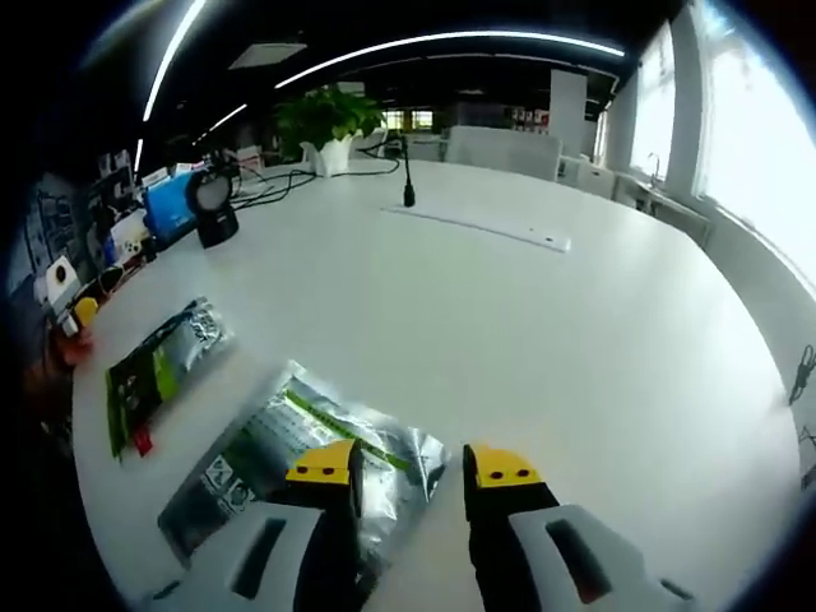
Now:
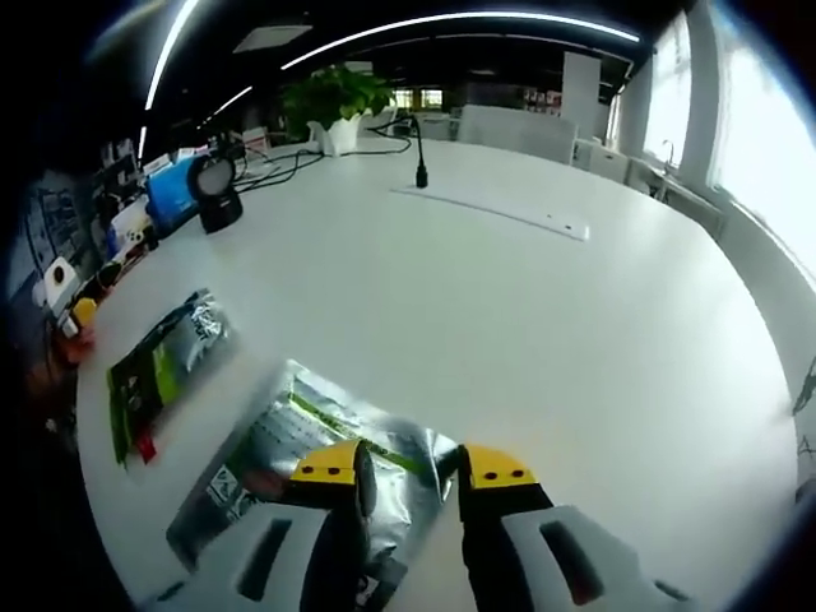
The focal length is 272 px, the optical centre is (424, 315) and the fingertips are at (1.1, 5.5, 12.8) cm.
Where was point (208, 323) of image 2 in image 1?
[207, 327]
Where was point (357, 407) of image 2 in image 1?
[351, 406]
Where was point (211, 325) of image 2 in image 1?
[209, 330]
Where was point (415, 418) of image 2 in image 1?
[404, 417]
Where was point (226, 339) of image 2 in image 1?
[224, 342]
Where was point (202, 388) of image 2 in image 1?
[199, 388]
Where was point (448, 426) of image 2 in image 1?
[437, 425]
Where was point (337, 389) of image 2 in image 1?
[331, 388]
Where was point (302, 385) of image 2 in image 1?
[299, 384]
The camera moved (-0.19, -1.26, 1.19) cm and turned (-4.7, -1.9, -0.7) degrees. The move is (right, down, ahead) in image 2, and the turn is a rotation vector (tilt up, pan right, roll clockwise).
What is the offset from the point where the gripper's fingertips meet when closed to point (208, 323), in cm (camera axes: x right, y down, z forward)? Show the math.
Same point in image 1: (207, 327)
Lens distortion: large, but it has little effect on this depth
Corrected for the turn = (207, 327) rotated by (4.7, 1.9, 0.7) degrees = (221, 302)
Disparity in y = 302 − 323 = -21 px
Pixels from centre = 302 − 315 = -13 px
Depth = (focal length × move down − pixels from centre × move ahead) ÷ disparity = (272 × (-1.26) − (-13) × 1.19) ÷ (-21) = (-342.72 − (-15.47)) ÷ (-21) = -327.25 ÷ (-21) = 15.6 cm
Right of the camera ≈ -16.3 cm
Down from the camera ≈ 0.6 cm
From the fingertips = (right, down, depth) − fingertips = (-16.3, 0.6, 15.6) − (1.1, 5.5, 12.8) = (-17.4, -4.9, 2.8) cm
Between the fingers? no
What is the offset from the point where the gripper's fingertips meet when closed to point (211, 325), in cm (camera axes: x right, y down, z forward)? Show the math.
Same point in image 1: (209, 330)
Lens distortion: large, but it has little effect on this depth
Corrected for the turn = (209, 330) rotated by (4.7, 1.9, 0.7) degrees = (223, 305)
Disparity in y = 305 − 325 = -20 px
Pixels from centre = 305 − 315 = -10 px
Depth = (focal length × move down − pixels from centre × move ahead) ÷ disparity = (272 × (-1.26) − (-10) × 1.19) ÷ (-20) = (-342.72 − (-11.9)) ÷ (-20) = -330.82 ÷ (-20) = 16.5 cm
Right of the camera ≈ -16.9 cm
Down from the camera ≈ 0.9 cm
From the fingertips = (right, down, depth) − fingertips = (-16.9, 0.9, 16.5) − (1.1, 5.5, 12.8) = (-18.0, -4.6, 3.7) cm
Between the fingers? no
